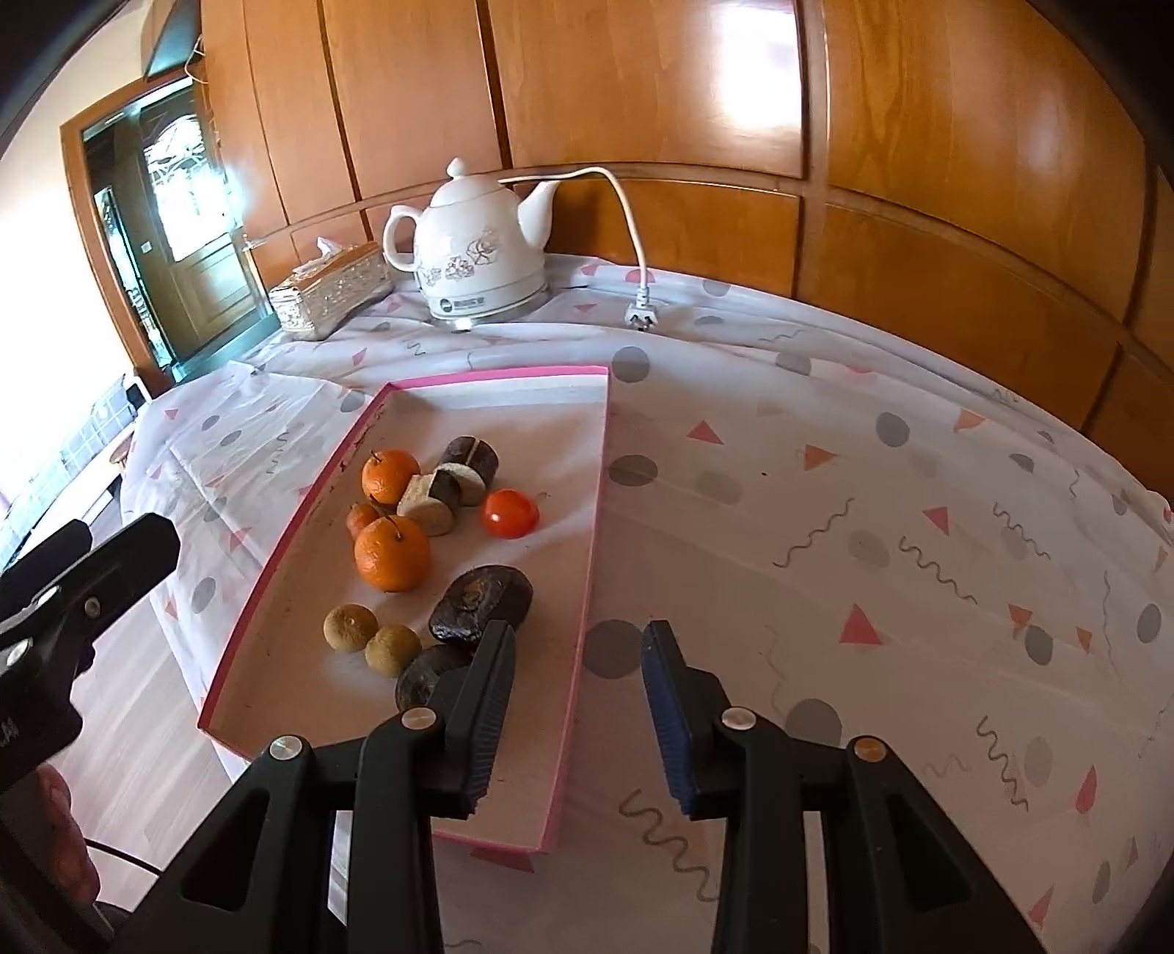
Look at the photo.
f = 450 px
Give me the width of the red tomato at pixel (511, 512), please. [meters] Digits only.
0.033
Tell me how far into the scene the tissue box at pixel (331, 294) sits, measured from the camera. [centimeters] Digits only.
53.8
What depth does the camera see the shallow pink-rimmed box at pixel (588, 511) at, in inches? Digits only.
10.3
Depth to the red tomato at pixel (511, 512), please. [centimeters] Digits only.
23.7
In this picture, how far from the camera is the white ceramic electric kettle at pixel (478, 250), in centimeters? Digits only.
40.7
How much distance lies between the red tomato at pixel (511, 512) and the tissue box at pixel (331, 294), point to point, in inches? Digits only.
21.6
